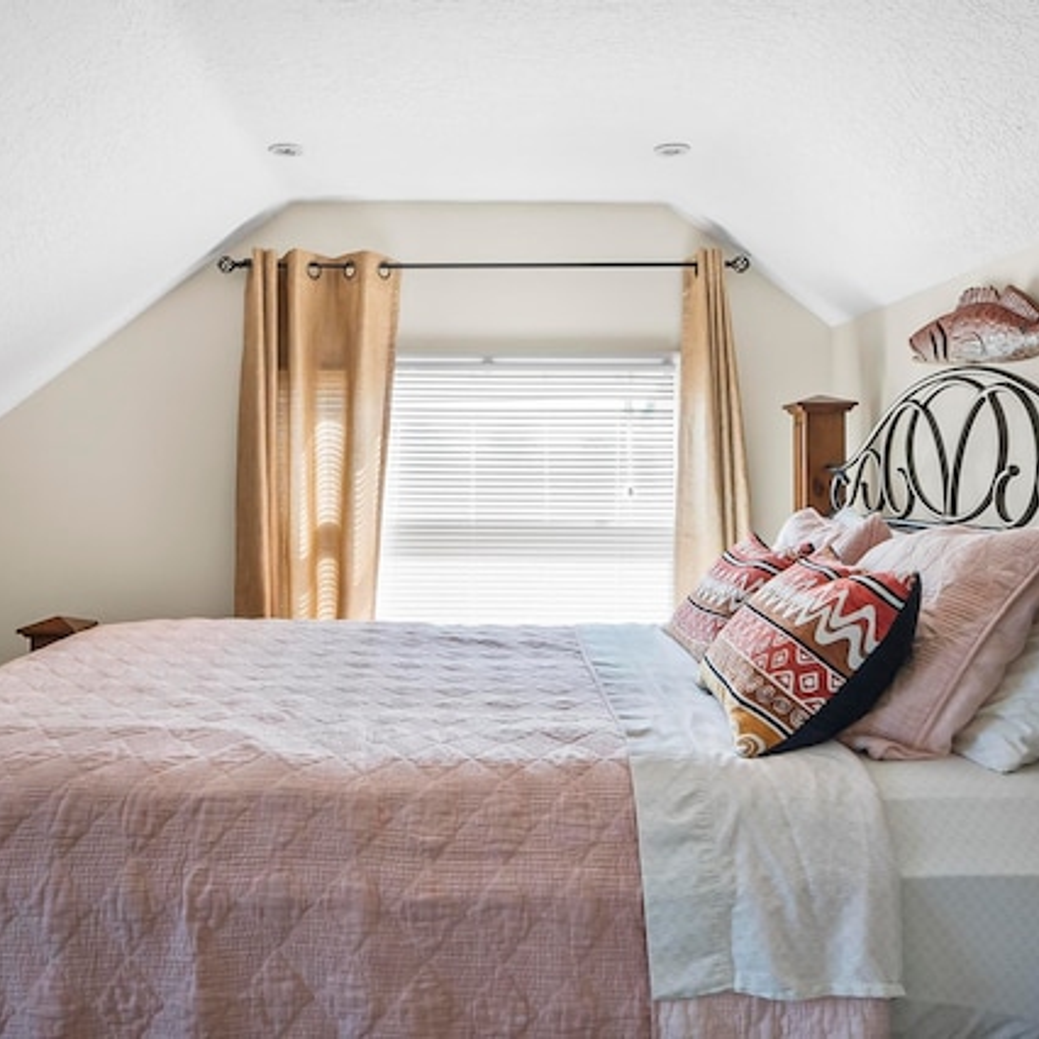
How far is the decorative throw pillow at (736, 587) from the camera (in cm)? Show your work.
Edge pixels: (692, 659), (809, 544)
Real size ≈ 39.3 cm
Size in pixels = √((809 − 692)² + (659 − 544)²) = 164 px
Focal length ≈ 980 px
Depth = focal length × real size / size in pixels = 980 × 39.3 / 164 = 234.8 cm
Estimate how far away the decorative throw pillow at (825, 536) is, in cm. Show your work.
Edge pixels: (779, 529), (888, 539)
Real size ≈ 26.8 cm
Size in pixels = √((888 − 779)² + (539 − 529)²) = 109 px
Depth = focal length × real size / size in pixels = 980 × 26.8 / 109 = 241.0 cm
